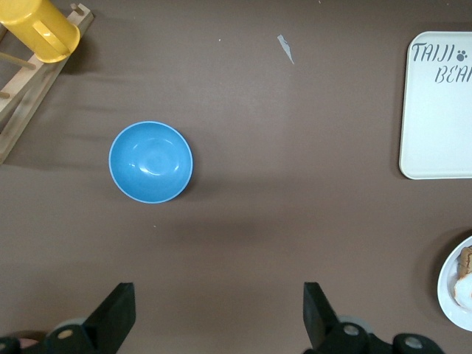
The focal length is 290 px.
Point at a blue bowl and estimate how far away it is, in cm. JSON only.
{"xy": [150, 158], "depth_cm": 50.2}
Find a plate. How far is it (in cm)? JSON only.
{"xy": [436, 127], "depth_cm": 53.4}
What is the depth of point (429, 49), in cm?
51.0
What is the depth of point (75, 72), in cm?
48.3
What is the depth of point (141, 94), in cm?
49.4
